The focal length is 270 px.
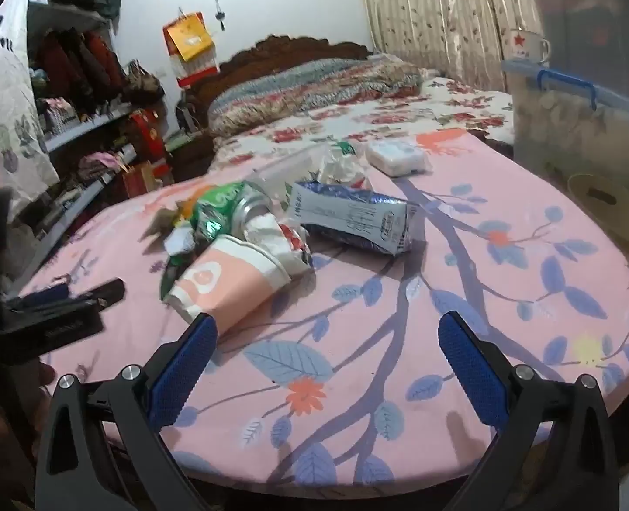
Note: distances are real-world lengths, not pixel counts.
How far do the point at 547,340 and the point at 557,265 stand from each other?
9.4 cm

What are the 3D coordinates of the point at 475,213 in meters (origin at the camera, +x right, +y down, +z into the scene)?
(0.188, -0.048, 0.274)

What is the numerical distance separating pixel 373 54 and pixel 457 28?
111.9cm

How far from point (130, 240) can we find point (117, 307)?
17.8 centimetres

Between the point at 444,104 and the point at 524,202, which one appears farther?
the point at 444,104

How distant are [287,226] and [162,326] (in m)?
0.162

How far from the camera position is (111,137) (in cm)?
149.4

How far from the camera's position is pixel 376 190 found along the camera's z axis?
14.04 inches

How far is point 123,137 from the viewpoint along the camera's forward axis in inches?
63.14

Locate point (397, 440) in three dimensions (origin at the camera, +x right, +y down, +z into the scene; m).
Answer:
(0.048, 0.113, 0.129)

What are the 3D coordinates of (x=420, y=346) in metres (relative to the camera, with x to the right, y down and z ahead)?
(0.075, 0.066, 0.174)

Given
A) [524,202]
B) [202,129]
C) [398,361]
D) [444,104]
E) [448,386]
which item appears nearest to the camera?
[448,386]

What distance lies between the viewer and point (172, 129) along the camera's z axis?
80.34 inches

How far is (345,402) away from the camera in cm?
15.7

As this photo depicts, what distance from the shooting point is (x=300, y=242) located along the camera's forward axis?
9.45 inches

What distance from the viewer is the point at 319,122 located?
1.101 meters

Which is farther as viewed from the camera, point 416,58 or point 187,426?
point 416,58

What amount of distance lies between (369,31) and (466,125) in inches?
80.23

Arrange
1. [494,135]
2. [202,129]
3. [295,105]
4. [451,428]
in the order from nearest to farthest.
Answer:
[451,428], [494,135], [295,105], [202,129]

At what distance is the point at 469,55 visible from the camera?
3.468ft

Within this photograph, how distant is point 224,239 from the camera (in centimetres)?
24.6

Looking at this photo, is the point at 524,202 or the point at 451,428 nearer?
the point at 451,428

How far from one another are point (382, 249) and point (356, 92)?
59.25 inches
